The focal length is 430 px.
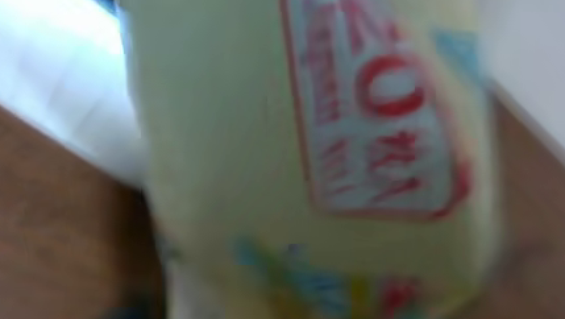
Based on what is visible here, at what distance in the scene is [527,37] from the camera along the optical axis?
21.4 centimetres

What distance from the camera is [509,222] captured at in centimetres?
25.7

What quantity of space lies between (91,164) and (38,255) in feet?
0.109

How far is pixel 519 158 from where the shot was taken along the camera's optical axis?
26.8 centimetres

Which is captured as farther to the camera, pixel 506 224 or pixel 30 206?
pixel 506 224

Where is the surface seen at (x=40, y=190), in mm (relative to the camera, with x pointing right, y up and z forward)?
(-78, -10, 134)

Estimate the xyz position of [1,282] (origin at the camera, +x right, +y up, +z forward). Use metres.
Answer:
(-0.086, -0.038, 0.126)

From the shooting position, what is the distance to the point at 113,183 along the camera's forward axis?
146 mm

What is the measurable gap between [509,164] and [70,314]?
0.246 m

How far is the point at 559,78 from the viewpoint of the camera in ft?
0.751

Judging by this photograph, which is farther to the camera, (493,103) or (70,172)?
(493,103)

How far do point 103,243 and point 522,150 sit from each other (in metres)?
0.248

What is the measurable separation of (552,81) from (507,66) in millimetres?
24

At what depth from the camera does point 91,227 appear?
0.141m

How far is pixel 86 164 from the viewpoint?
14.2 cm

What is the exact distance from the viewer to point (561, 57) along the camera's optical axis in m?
0.217

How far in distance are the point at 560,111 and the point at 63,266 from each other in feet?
0.867

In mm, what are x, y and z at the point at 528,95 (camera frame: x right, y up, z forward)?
(140, 36, 249)

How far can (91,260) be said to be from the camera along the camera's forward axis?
140 millimetres
